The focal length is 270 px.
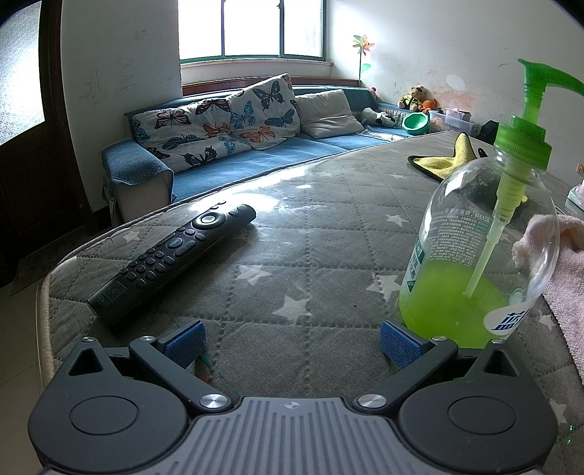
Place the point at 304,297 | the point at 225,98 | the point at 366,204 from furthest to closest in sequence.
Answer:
the point at 225,98 > the point at 366,204 > the point at 304,297

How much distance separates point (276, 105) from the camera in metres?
1.689

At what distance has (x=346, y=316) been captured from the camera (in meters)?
0.179

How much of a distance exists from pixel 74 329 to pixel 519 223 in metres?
0.300

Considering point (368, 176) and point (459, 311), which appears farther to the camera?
point (368, 176)

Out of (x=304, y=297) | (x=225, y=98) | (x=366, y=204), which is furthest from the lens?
(x=225, y=98)

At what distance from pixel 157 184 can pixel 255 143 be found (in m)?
0.862

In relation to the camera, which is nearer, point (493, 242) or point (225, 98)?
point (493, 242)

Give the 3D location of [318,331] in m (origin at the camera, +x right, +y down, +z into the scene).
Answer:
(0.016, 0.046, 0.169)

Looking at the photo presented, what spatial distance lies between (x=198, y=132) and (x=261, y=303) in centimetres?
152.7

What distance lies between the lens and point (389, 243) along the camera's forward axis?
0.244 meters

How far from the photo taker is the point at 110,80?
1.102 meters

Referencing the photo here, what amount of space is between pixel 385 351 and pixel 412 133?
246.4 centimetres

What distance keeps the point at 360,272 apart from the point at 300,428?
0.566ft

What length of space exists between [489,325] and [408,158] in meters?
0.406

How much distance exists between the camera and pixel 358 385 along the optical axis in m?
0.139

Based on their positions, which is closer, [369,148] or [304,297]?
[304,297]

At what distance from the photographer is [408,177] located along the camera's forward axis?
0.385 m

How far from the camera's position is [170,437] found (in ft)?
0.145

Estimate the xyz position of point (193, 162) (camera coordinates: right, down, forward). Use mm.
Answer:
(-532, -516, 1321)

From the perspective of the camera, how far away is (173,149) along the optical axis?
130.1 cm

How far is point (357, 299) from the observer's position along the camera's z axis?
19.0 cm

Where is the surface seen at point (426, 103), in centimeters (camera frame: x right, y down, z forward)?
(130.9, -152.9, 212.7)
